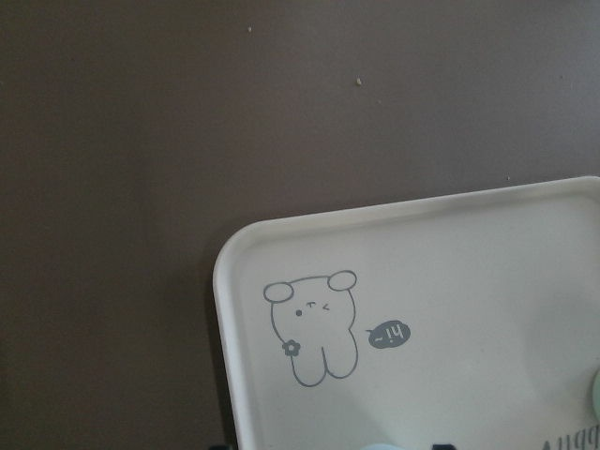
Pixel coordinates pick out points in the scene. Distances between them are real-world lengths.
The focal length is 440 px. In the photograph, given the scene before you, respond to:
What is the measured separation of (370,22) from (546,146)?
160mm

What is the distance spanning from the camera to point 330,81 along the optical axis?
11.73 inches

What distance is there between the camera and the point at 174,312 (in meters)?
0.250

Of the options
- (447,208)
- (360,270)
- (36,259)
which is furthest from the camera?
(447,208)

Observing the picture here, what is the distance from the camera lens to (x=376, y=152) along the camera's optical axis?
11.67 inches

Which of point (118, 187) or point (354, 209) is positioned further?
point (354, 209)

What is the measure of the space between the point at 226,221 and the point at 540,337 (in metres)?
0.226

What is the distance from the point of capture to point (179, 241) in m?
0.258

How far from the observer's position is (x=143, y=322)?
0.246m

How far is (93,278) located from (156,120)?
0.331 ft

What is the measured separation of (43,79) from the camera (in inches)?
10.10

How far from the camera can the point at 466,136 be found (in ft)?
1.031

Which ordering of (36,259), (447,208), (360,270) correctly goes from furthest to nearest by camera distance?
(447,208) → (360,270) → (36,259)

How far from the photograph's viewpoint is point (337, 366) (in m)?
0.264

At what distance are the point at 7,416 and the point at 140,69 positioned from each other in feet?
0.681

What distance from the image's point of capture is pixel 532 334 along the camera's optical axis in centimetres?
29.7

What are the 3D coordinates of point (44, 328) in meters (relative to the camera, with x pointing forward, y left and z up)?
(0.234, 0.138, -0.054)

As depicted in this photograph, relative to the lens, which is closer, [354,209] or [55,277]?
[55,277]

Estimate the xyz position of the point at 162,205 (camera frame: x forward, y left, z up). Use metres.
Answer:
(0.259, 0.082, 0.013)

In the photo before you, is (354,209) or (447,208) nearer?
(354,209)

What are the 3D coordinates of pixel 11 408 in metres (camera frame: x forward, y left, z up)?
(0.225, 0.150, -0.094)

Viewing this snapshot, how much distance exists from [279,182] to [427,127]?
116 mm

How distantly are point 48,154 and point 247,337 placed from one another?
156mm
